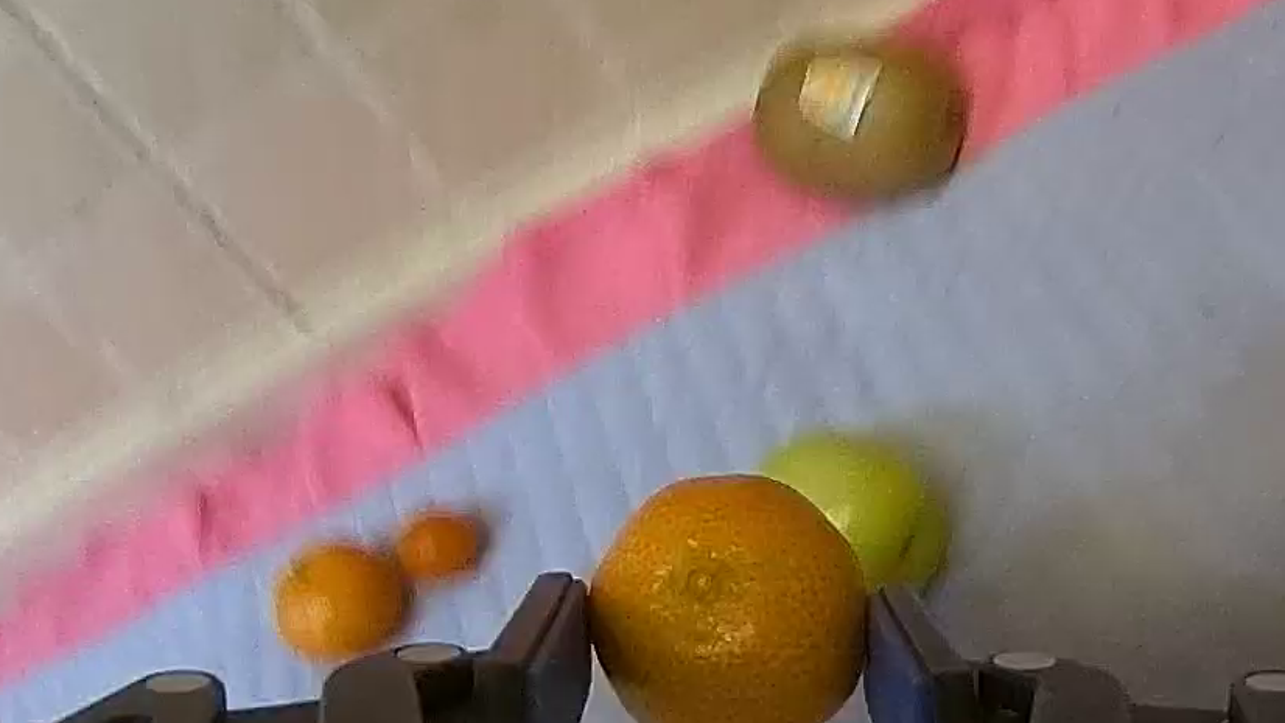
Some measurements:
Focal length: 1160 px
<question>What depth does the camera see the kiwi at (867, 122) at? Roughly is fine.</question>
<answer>34 cm</answer>
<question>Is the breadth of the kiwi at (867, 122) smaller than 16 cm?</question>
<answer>yes</answer>
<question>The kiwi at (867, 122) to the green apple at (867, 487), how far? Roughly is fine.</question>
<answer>13 cm</answer>
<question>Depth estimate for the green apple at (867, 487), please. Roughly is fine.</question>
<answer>27 cm</answer>
